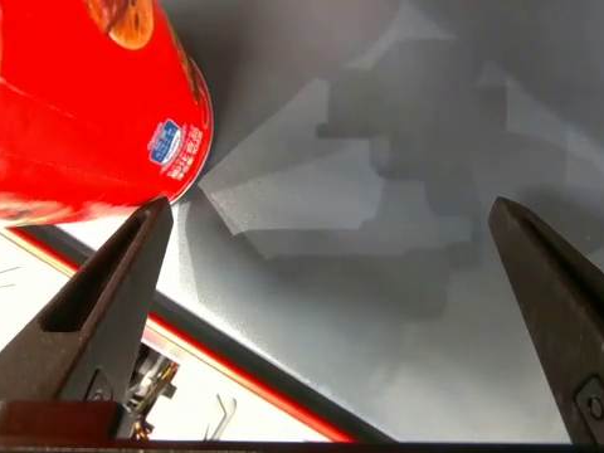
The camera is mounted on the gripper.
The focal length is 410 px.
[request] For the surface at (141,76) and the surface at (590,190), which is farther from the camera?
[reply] The surface at (590,190)
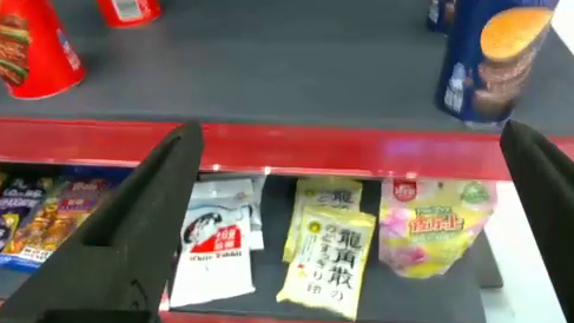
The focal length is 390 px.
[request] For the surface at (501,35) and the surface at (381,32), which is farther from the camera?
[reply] The surface at (381,32)
